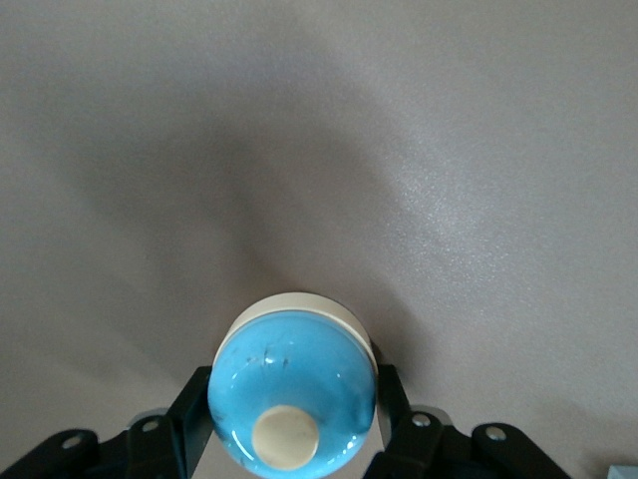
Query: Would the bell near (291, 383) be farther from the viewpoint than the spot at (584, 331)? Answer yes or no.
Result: no
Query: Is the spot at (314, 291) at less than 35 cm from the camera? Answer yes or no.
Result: yes
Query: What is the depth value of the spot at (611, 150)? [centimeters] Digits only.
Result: 13
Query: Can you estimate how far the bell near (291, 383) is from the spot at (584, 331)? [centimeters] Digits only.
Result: 12
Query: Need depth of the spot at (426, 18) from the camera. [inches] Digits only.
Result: 5
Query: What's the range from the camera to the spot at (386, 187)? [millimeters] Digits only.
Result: 139
